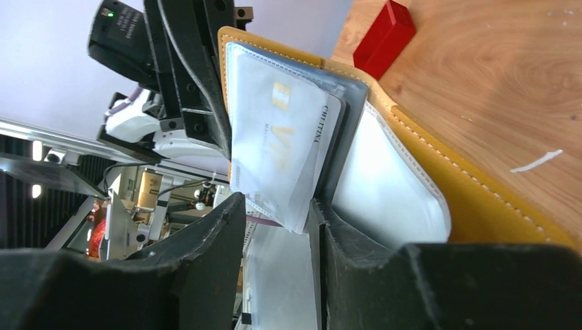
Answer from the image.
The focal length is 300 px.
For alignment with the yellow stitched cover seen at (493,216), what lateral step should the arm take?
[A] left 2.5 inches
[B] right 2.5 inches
B
